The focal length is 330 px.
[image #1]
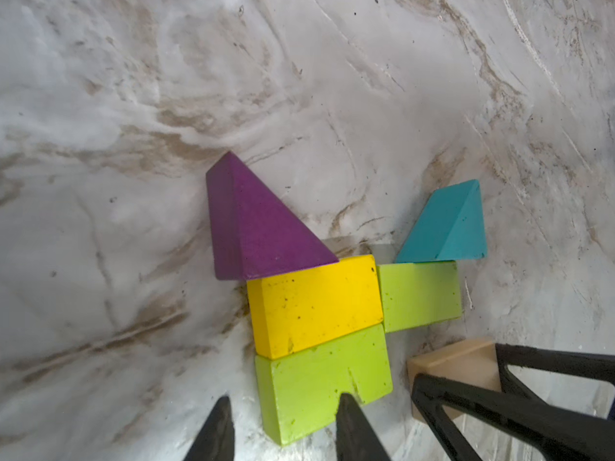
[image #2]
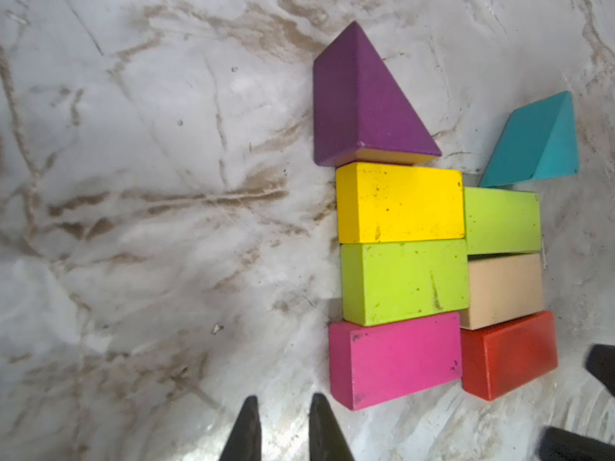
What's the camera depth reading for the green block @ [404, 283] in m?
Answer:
Around 0.138m
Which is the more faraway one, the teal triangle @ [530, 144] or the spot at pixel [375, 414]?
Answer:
The teal triangle @ [530, 144]
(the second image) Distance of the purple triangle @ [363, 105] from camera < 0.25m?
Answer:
Yes
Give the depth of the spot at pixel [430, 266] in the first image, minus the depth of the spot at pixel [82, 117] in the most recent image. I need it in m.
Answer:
0.082m
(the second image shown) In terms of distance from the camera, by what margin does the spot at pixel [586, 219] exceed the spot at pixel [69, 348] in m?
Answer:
Around 0.149m
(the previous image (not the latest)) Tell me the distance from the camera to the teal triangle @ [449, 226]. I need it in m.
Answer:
Around 0.173m
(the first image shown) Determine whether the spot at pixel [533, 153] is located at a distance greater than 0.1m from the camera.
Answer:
Yes
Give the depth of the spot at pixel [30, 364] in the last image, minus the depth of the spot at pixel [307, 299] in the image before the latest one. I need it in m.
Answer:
-0.046m
